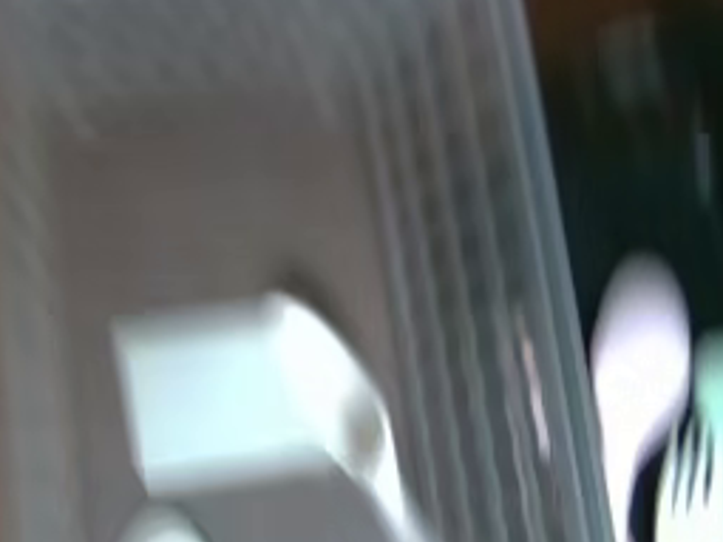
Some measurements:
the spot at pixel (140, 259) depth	27 cm.
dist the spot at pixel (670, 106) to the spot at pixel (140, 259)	17 cm.
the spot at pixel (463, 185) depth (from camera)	25 cm.
